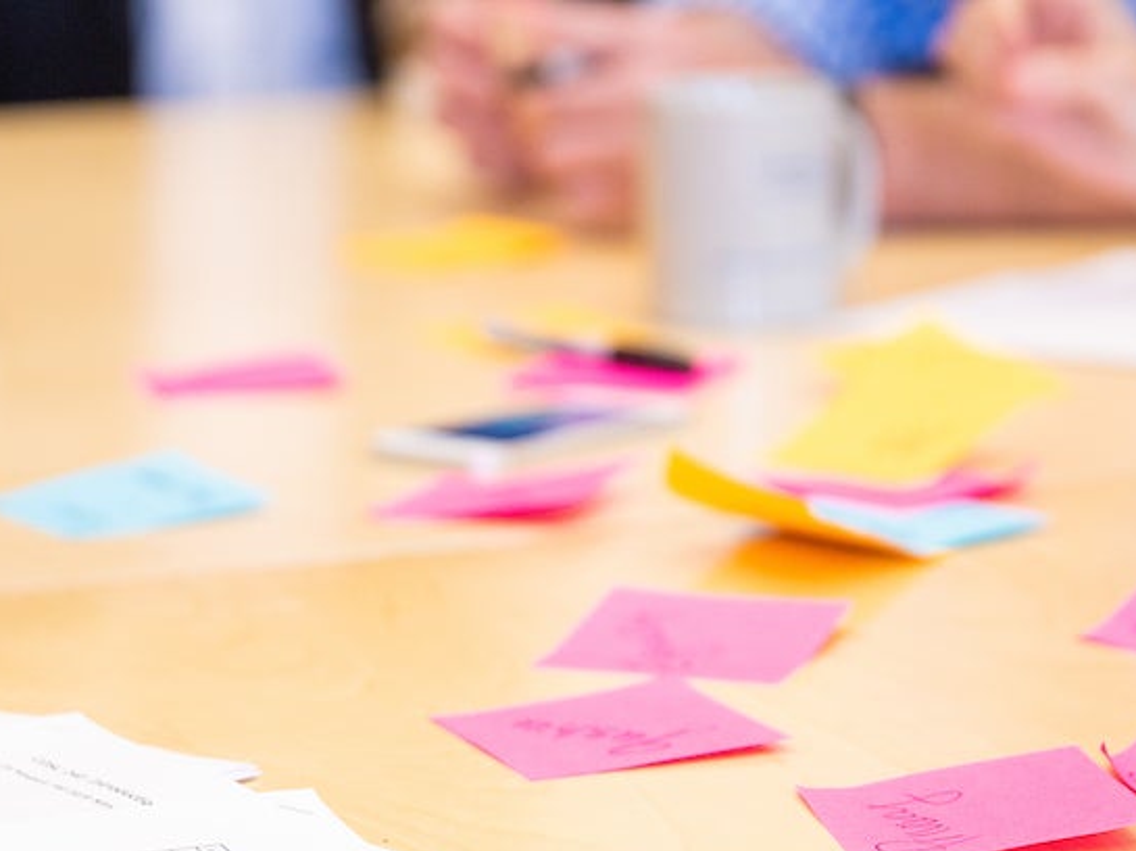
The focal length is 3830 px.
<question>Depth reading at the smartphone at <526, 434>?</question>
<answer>Around 1.2 m.</answer>
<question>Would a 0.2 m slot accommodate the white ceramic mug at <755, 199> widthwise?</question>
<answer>Yes</answer>
